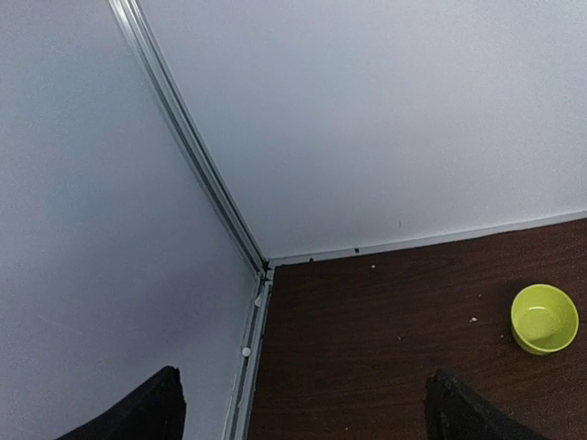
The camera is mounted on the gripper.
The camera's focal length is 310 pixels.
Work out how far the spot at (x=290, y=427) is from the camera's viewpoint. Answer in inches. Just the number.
15.4
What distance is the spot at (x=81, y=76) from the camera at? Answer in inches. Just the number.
10.6
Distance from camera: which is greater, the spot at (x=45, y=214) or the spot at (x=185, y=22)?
spot at (x=185, y=22)
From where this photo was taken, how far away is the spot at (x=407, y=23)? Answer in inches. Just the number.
13.7
